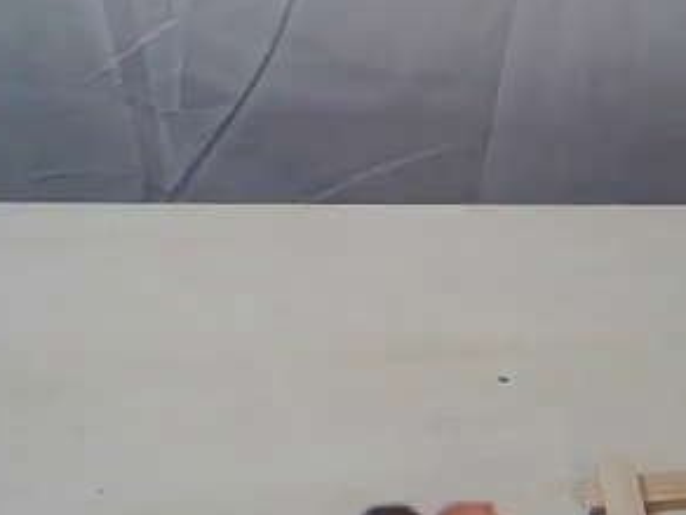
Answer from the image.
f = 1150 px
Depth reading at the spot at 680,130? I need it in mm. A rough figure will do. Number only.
927
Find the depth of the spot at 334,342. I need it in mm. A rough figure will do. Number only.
640
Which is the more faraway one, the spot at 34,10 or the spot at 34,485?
spot at 34,10
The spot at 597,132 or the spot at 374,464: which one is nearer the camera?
spot at 374,464
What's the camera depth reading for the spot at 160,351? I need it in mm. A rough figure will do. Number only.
615
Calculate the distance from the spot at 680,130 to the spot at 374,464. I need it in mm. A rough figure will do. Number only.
496
